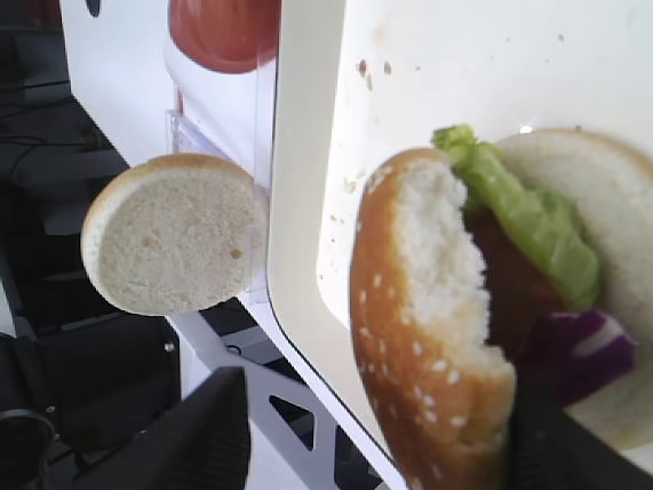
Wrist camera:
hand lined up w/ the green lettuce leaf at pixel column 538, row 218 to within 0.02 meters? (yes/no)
no
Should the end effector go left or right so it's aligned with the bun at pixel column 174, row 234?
left
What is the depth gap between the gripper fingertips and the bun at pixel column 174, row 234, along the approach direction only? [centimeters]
around 17 centimeters
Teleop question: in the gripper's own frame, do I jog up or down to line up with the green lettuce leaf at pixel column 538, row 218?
up
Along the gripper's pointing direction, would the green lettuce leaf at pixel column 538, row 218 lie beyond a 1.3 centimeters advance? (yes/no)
yes
